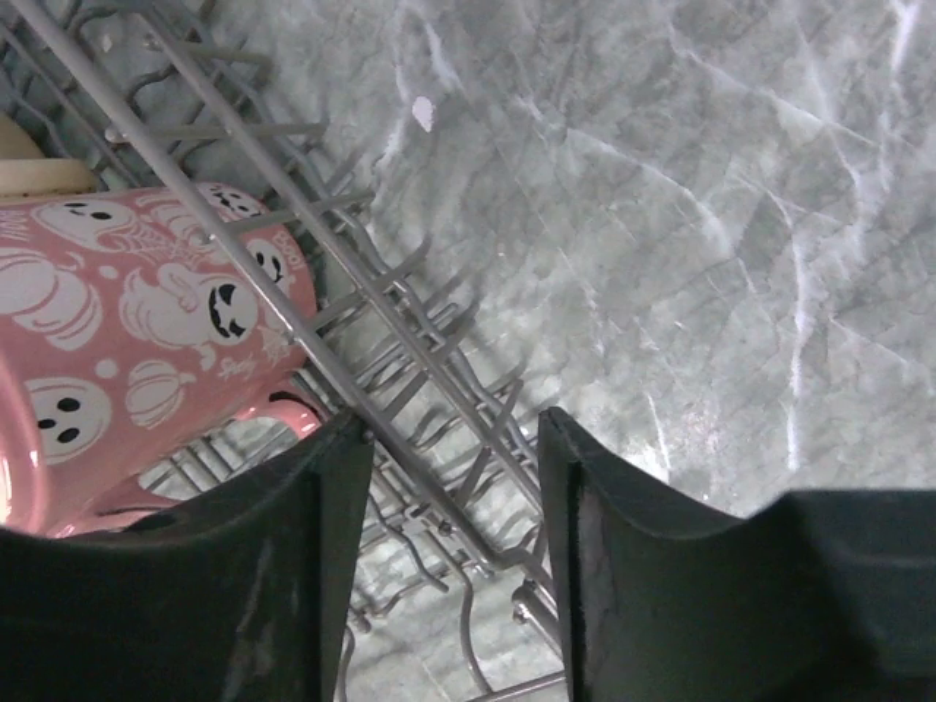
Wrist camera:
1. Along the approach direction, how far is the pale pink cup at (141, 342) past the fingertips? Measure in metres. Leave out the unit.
0.014
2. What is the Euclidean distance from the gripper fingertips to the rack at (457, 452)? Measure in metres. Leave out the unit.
0.097
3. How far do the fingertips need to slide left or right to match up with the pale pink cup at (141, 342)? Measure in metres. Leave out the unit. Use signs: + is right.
-0.086
